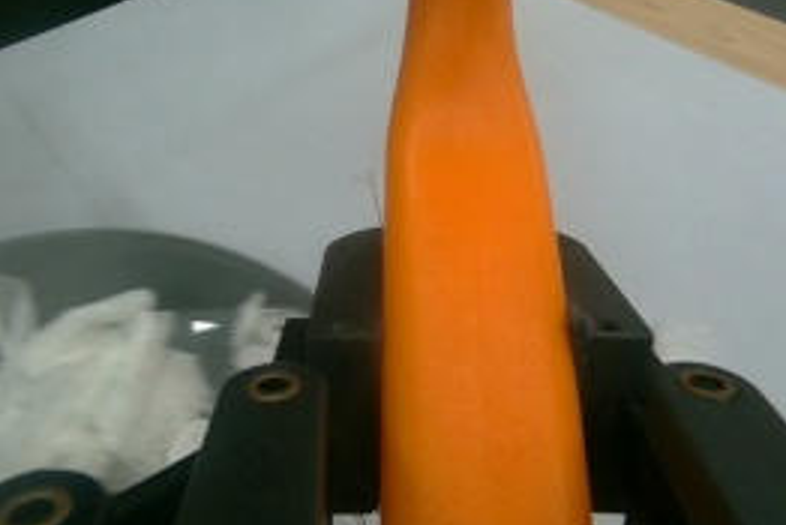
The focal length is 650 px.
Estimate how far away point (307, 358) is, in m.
0.077
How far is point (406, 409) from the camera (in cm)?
7.4
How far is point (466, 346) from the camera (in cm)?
7.7
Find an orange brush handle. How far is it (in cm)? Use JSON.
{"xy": [487, 508], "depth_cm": 6.7}
